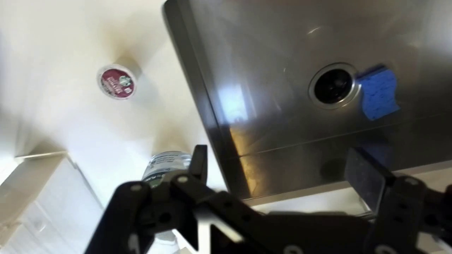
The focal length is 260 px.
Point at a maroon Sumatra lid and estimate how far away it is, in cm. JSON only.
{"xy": [115, 76], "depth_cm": 31.6}
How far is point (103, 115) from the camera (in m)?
0.41
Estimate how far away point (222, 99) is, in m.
0.58
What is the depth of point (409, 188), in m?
0.11
